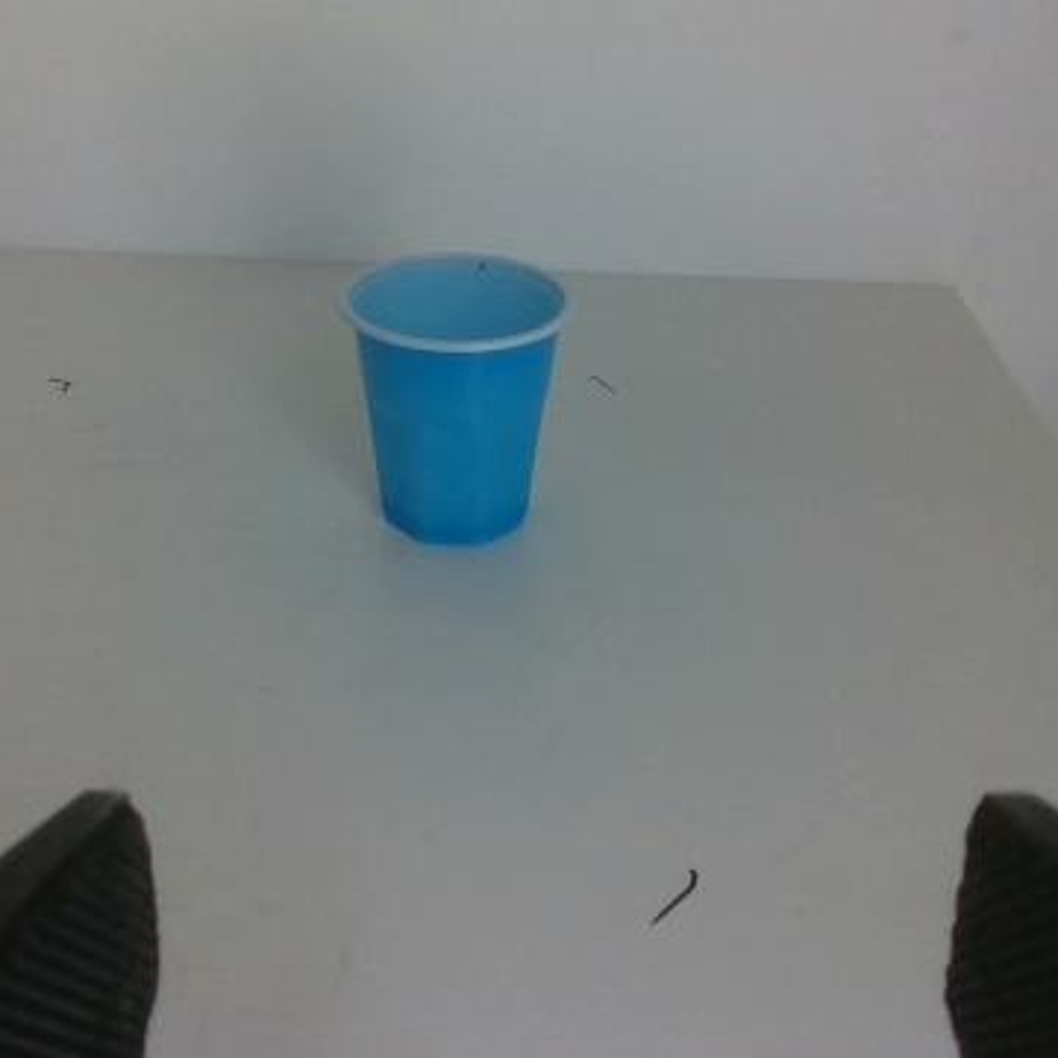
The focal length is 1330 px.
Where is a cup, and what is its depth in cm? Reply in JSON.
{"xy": [456, 398], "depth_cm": 39.1}
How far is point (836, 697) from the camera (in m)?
0.381
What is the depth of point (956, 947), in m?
0.119
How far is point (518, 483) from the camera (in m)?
0.436
